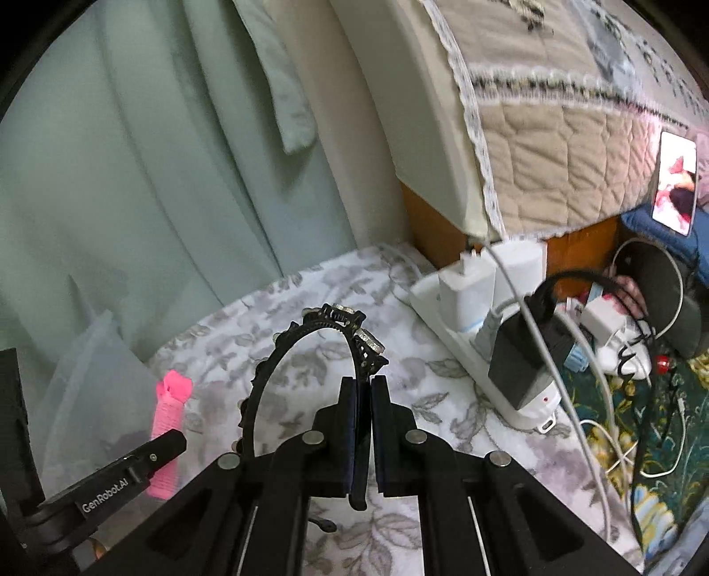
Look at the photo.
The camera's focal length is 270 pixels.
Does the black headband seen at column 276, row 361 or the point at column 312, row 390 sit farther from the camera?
The point at column 312, row 390.
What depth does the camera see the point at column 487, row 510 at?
50 mm.
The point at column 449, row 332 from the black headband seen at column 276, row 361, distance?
152 mm.
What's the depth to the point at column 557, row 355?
119 mm.
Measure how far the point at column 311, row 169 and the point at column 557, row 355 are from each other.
351 mm.
